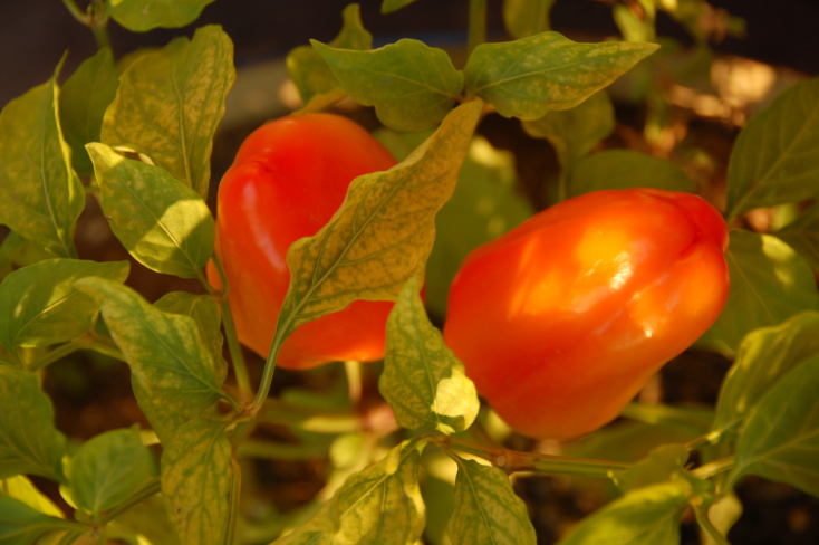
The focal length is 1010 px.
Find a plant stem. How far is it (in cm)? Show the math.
Pixel: (533, 460)
Edge pixels: (431, 440), (629, 467)
Span in pixels = sqrt((629 - 431)**2 + (467 - 440)**2) = 200 px
True span ~ 5.5 cm
Distance = focal length * true span / span in pixels = 1010 * 5.5 / 200 = 27.8 cm
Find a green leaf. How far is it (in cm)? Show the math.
Pixel: (377, 229)
Edge pixels: (279, 336), (480, 104)
Span in pixels = sqrt((480 - 279)**2 + (336 - 104)**2) = 307 px
True span ~ 7.8 cm
Distance = focal length * true span / span in pixels = 1010 * 7.8 / 307 = 25.7 cm
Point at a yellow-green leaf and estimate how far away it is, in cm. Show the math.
Pixel: (547, 73)
Edge pixels: (464, 82), (658, 46)
Span in pixels = sqrt((658 - 464)**2 + (82 - 46)**2) = 197 px
True span ~ 5.2 cm
Distance = focal length * true span / span in pixels = 1010 * 5.2 / 197 = 26.7 cm
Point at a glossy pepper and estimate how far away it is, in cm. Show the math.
Pixel: (587, 305)
Edge pixels: (473, 379), (721, 218)
Span in pixels = sqrt((721 - 473)**2 + (379 - 218)**2) = 296 px
True span ~ 8.5 cm
Distance = focal length * true span / span in pixels = 1010 * 8.5 / 296 = 29.0 cm
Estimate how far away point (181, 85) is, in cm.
28.6
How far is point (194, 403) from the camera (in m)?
0.257
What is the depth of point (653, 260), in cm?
27.9
